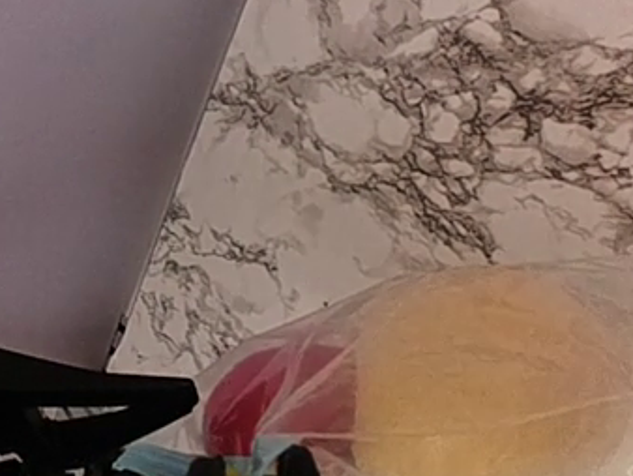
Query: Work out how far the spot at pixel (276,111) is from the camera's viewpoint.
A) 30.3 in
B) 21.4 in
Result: B)
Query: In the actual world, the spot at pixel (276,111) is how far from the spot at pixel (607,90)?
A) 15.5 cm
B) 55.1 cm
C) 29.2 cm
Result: C)
